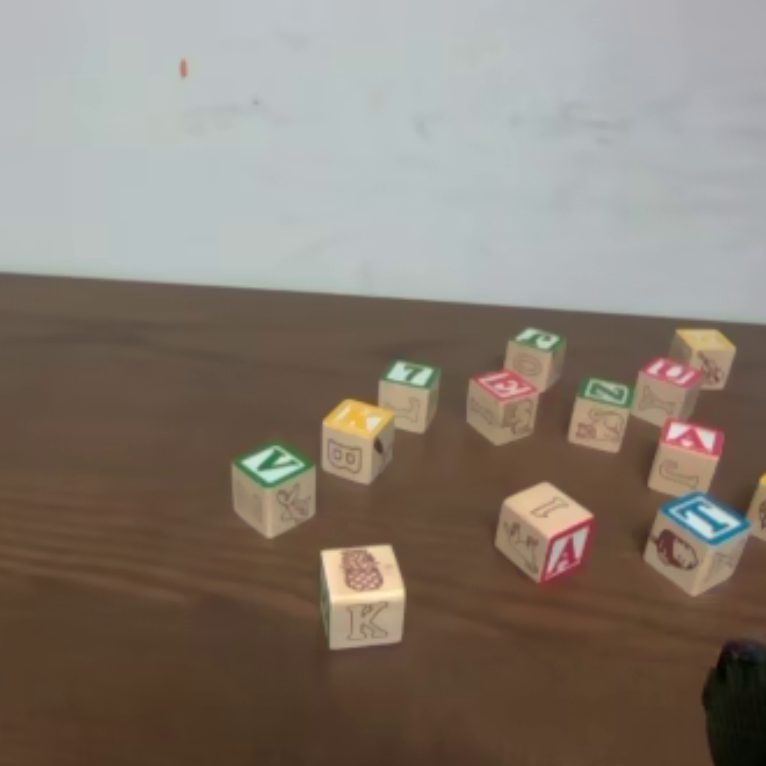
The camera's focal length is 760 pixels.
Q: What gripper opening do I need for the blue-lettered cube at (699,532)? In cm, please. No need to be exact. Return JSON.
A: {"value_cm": 4}
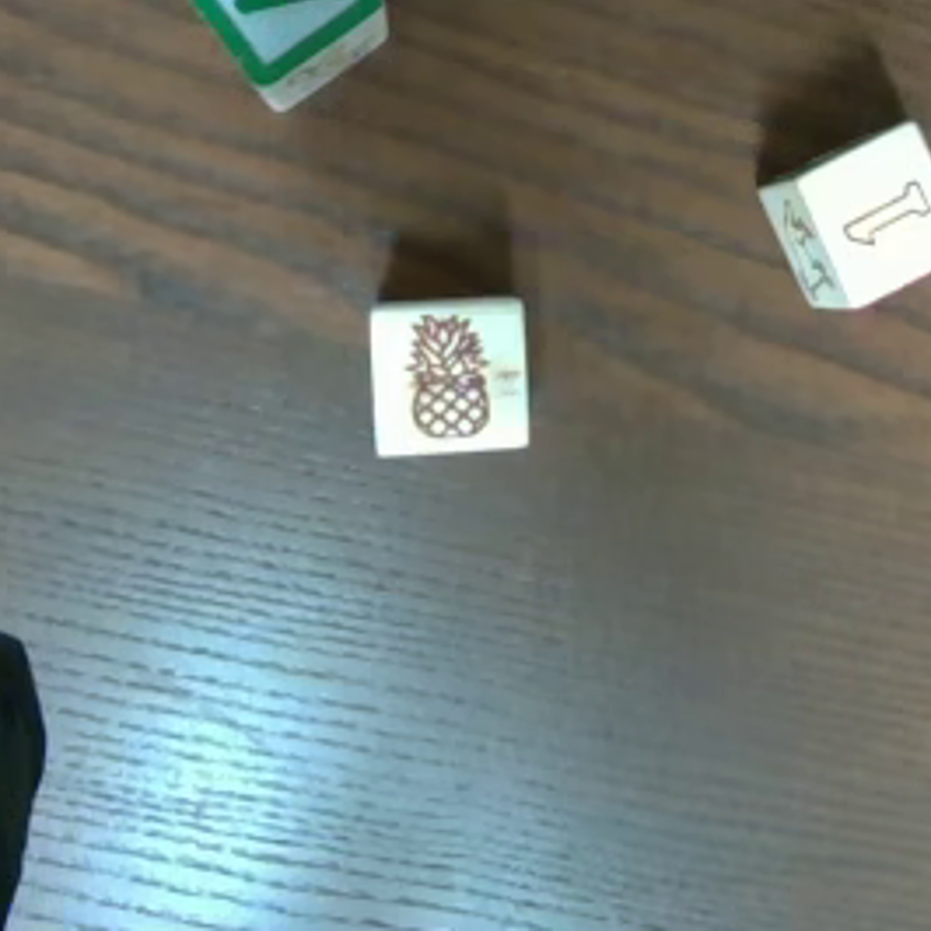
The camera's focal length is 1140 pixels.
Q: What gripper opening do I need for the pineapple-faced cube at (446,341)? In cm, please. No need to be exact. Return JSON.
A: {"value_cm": 3}
